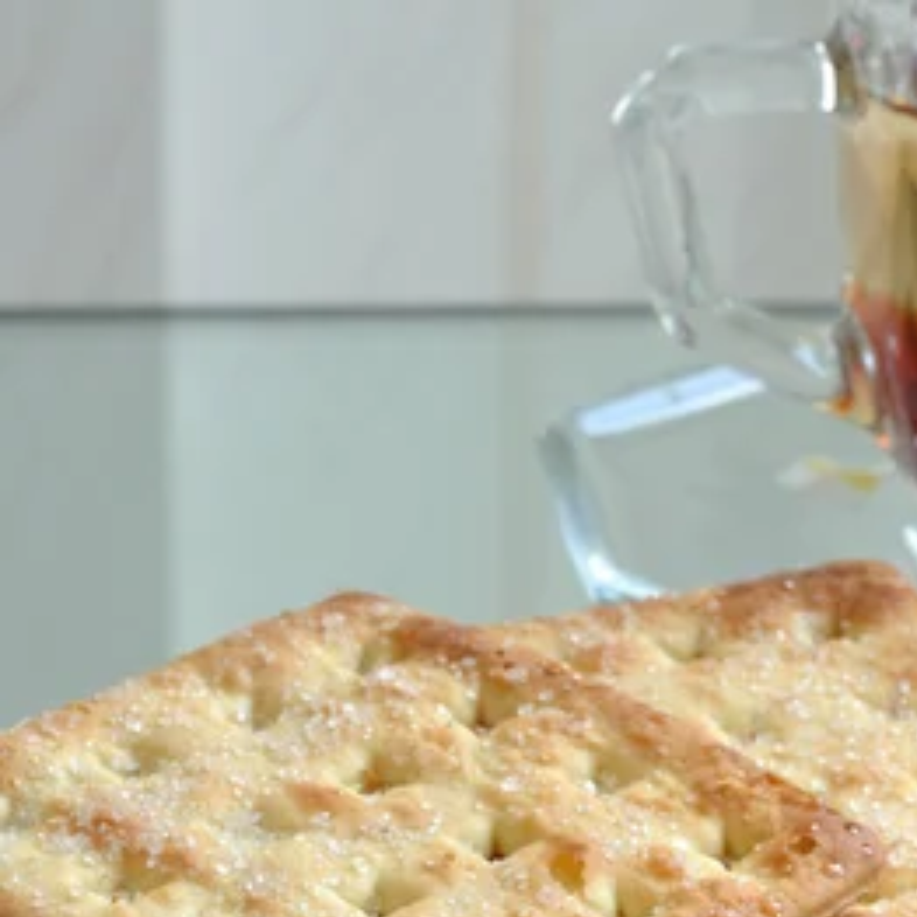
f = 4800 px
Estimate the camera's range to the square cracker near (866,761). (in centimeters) It's roughly 44.6 centimeters from the lens.
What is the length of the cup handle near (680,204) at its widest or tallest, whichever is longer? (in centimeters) around 3.8 centimeters
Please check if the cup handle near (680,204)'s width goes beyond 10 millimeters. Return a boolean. true
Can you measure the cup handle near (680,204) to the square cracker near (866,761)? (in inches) It comes to 4.2 inches.
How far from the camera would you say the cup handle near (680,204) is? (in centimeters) 53.1 centimeters from the camera.
